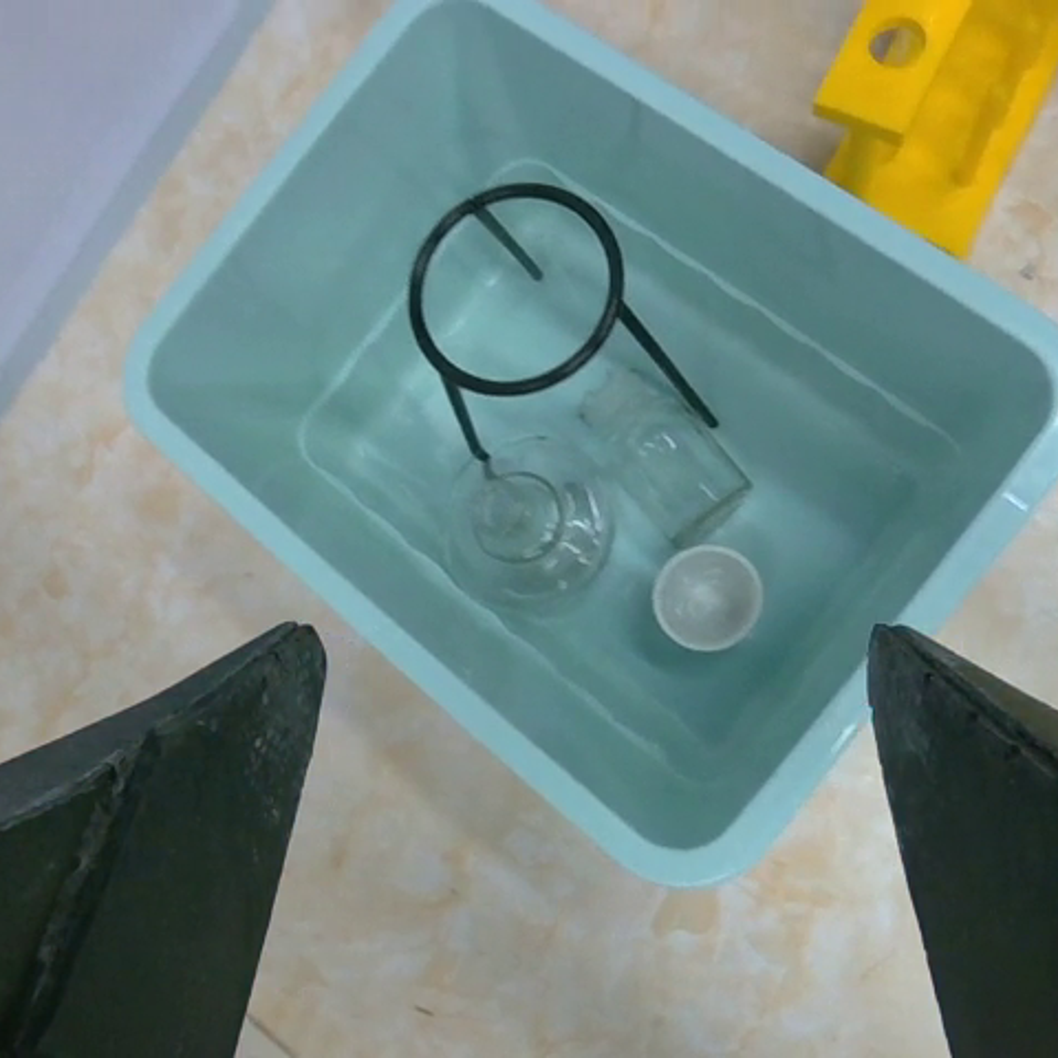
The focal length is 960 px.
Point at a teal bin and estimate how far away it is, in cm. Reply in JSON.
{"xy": [889, 384], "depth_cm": 39.3}
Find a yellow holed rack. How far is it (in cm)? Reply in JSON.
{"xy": [895, 87], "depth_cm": 36.8}
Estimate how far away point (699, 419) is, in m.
0.45
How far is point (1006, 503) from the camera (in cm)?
28.3
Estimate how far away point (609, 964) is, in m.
0.43
